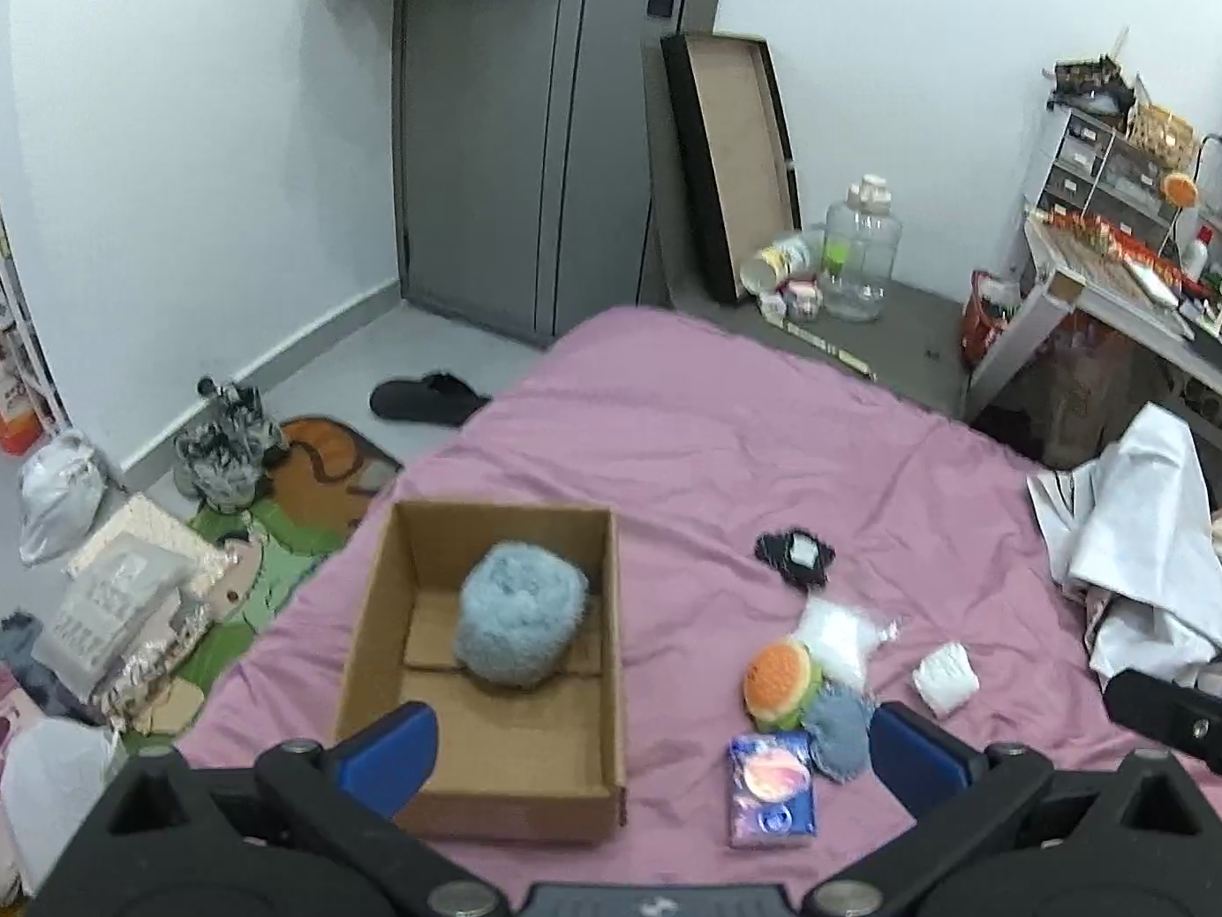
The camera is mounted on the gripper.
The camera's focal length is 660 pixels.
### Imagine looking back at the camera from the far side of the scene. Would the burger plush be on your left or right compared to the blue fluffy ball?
left

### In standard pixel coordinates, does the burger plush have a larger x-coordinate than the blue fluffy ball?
yes

